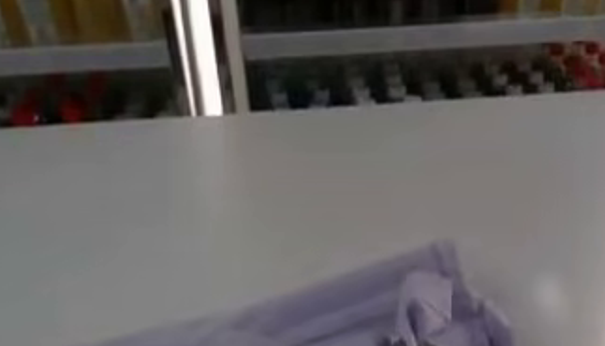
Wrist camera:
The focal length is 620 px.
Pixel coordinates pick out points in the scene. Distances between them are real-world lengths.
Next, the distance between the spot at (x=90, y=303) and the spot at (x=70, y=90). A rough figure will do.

About 96 cm.

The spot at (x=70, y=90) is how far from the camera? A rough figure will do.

About 118 cm.

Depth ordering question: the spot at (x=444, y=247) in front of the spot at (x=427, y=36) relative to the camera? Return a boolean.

True

